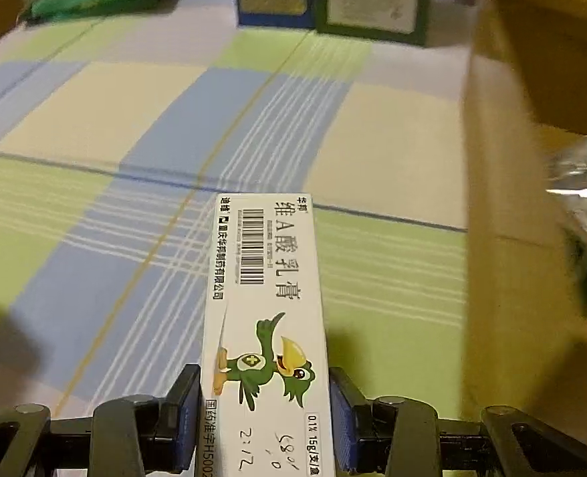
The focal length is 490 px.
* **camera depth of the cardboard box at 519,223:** 17.6 cm
